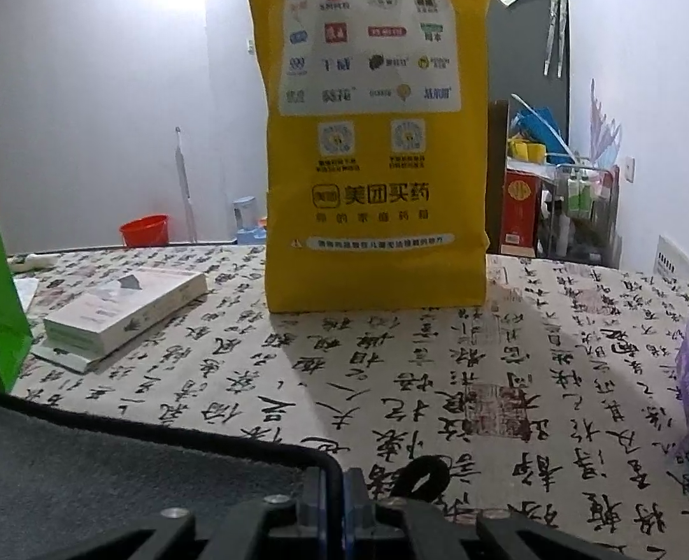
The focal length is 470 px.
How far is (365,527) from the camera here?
8.6 centimetres

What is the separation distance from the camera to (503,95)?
8.465 ft

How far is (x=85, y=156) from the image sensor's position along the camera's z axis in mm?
2780

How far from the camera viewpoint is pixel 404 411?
0.857ft

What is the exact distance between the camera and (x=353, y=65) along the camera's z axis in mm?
281

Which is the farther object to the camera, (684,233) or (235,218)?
(235,218)

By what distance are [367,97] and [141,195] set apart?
2877 millimetres

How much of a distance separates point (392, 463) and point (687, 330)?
0.728ft

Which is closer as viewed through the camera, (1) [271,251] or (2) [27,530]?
(2) [27,530]

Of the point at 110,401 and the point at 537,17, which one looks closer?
the point at 110,401

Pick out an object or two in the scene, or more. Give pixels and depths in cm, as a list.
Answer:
- yellow paper bag (376, 118): 29.9 cm
- calligraphy-print tablecloth (523, 367): 29.6 cm

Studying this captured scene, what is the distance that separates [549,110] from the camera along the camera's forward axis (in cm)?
249.9

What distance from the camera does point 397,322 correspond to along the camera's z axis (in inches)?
14.35

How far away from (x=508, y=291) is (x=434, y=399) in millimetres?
178

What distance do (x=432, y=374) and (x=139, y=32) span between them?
2984 millimetres

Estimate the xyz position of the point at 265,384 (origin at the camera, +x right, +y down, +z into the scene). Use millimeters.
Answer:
(-51, 66, 295)

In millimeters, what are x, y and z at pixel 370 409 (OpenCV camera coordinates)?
(15, 74, 264)

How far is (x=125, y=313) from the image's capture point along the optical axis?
35.9 centimetres
